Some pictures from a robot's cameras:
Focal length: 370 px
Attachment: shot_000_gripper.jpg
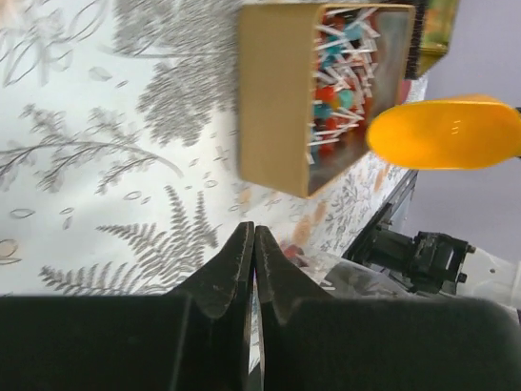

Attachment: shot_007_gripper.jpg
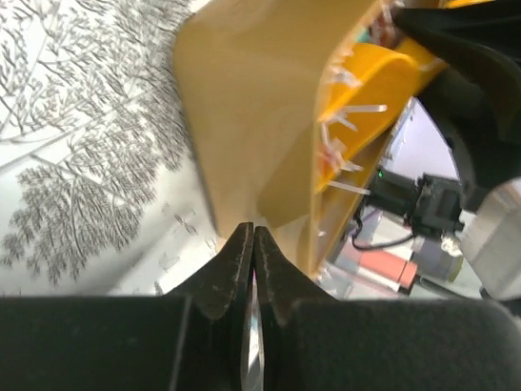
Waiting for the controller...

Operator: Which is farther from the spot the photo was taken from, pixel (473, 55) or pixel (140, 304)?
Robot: pixel (473, 55)
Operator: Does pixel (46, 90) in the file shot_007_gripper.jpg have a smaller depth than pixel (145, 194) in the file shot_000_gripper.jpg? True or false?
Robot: true
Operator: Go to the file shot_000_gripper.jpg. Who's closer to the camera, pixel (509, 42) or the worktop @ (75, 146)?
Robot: worktop @ (75, 146)
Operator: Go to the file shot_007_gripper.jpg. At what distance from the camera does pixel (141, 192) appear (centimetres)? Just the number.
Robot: 12.5
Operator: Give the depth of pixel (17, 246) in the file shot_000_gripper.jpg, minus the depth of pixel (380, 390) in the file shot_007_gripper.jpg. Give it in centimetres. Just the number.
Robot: 11.3
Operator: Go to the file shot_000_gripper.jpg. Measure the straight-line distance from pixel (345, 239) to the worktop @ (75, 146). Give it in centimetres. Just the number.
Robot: 42.2
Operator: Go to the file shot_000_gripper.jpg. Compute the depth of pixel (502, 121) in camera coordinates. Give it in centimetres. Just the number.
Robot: 27.3
